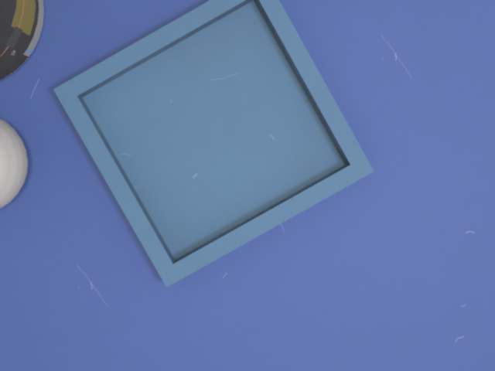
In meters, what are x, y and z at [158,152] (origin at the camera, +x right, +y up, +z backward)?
(-0.039, 0.014, -0.329)

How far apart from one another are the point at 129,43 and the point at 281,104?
7.2 centimetres

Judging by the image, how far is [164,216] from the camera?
331 millimetres

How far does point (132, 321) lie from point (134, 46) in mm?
120

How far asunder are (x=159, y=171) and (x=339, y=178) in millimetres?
78

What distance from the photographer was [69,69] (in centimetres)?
33.1

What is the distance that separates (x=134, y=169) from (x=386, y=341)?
0.135 m

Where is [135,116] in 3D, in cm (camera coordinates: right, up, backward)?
(-4.9, 3.0, -32.9)

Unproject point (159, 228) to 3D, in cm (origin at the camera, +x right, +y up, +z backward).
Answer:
(-3.8, -1.9, -33.1)

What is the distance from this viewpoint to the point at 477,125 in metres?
0.332

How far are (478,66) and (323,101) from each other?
0.236 feet

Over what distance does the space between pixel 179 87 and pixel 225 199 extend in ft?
0.172

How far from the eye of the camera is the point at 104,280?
0.335 metres

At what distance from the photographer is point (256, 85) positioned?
1.076ft

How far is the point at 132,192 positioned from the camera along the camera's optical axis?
1.052ft

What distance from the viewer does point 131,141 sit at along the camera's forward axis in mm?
329

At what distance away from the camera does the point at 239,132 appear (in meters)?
0.329

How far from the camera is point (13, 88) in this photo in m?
0.331
